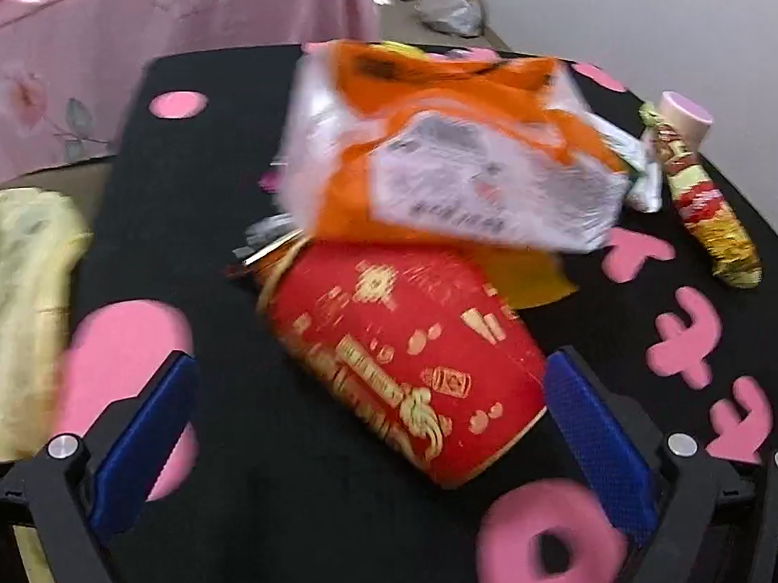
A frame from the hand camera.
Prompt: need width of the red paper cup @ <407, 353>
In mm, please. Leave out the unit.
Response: 59

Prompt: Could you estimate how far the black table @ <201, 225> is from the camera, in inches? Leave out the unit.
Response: 8.4

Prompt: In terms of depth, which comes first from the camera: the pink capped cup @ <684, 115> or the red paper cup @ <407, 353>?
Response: red paper cup

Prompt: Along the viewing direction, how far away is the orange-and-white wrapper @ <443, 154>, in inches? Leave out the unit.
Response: 5.7

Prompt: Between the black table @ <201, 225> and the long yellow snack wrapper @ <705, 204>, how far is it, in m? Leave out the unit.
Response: 0.310

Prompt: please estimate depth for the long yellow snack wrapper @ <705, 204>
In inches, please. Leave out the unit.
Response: 8.8

